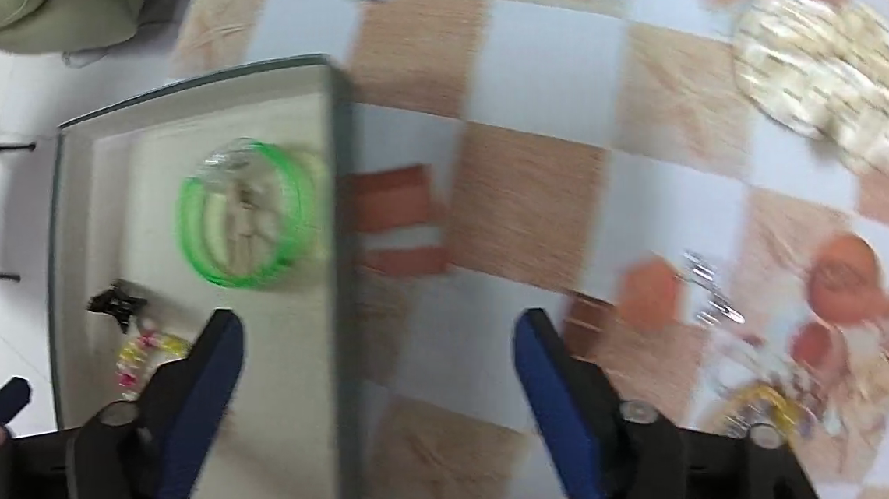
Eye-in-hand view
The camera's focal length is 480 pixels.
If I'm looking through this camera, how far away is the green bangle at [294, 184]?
It's about 0.226 m away.
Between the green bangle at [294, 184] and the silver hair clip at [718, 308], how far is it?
My estimate is 0.202 m.
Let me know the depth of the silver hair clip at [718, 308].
Its depth is about 0.162 m.
